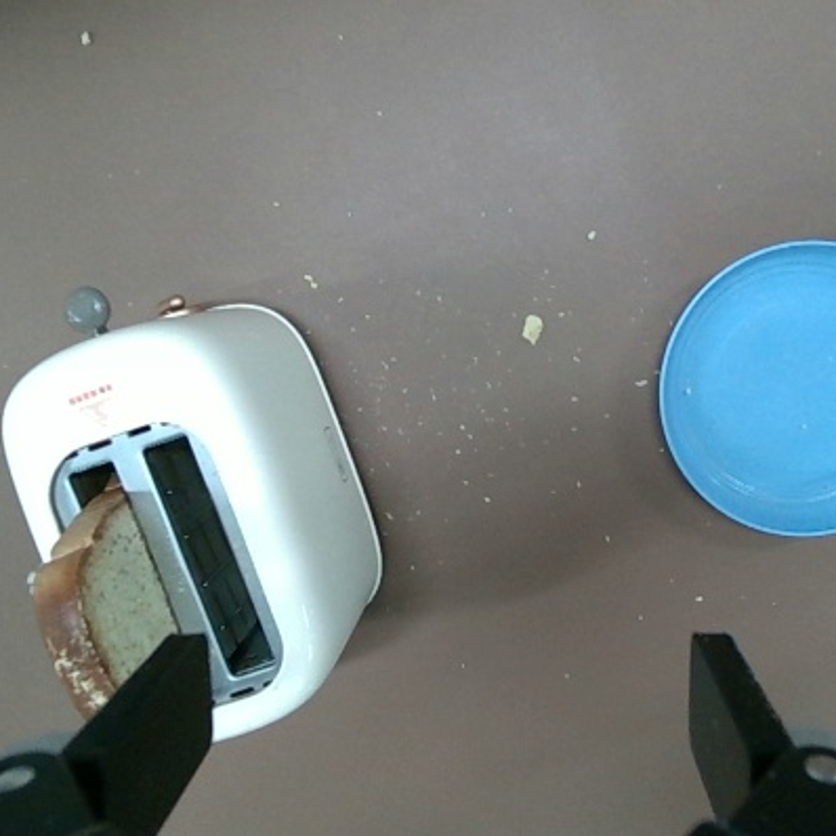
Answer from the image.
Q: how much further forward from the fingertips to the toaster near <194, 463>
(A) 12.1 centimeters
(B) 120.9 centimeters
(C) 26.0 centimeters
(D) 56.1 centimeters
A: (C) 26.0 centimeters
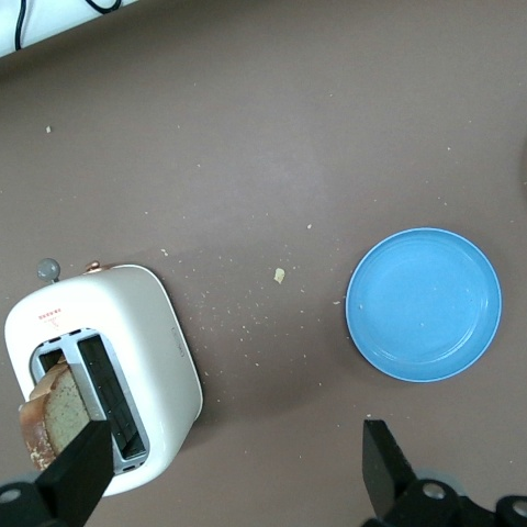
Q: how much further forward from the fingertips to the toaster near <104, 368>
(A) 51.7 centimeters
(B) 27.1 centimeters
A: (B) 27.1 centimeters
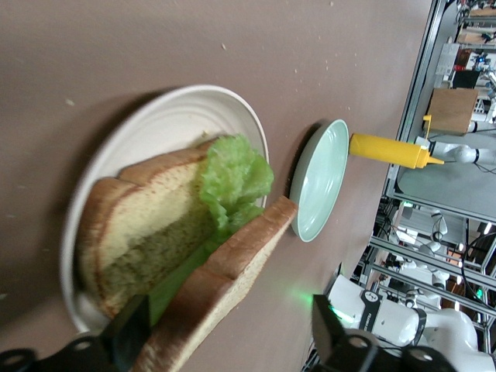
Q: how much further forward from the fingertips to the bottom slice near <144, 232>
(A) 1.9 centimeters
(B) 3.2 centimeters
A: (B) 3.2 centimeters
